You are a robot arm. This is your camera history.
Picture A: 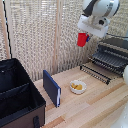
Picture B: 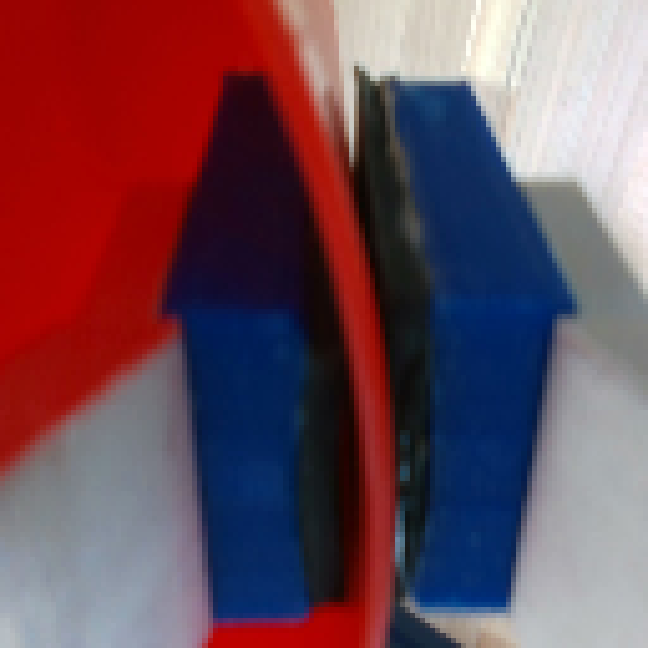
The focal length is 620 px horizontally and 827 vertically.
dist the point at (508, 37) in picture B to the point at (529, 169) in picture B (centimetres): 6
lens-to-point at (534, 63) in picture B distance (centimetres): 34
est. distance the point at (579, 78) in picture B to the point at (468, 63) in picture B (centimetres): 6
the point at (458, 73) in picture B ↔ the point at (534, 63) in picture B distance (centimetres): 4
